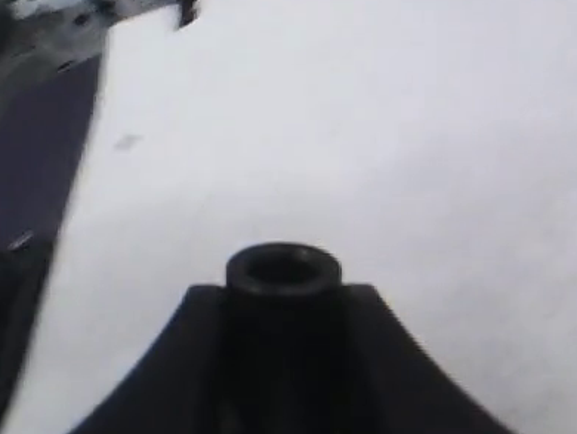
Question: Distance from camera: which is greater, the black sleeve at (283, 382) or pixel (540, 285)?
Answer: Pixel (540, 285).

Question: Figure out whether pixel (37, 203) or pixel (460, 194) is nearer the camera.
Answer: Pixel (460, 194).

Question: what's the real distance pixel (426, 132) to pixel (460, 194)
Answer: 57 millimeters.

Question: distance camera pixel (256, 145)
Answer: 493 millimeters.

Question: depth of pixel (302, 6)
Answer: 588 millimeters.

Question: Say the depth of pixel (341, 185).
Answer: 428 millimeters.

